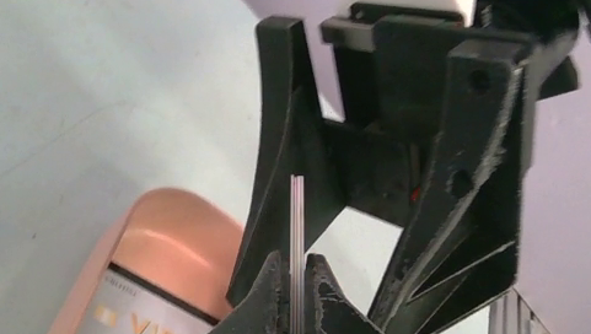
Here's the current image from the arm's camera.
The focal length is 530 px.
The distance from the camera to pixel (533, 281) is 661 millimeters.
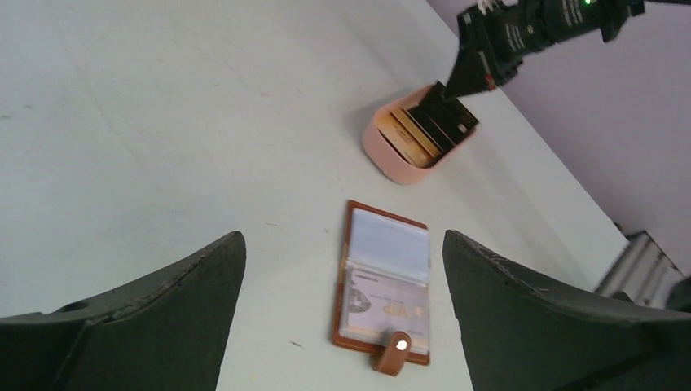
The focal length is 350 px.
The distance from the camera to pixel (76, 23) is 368 millimeters.
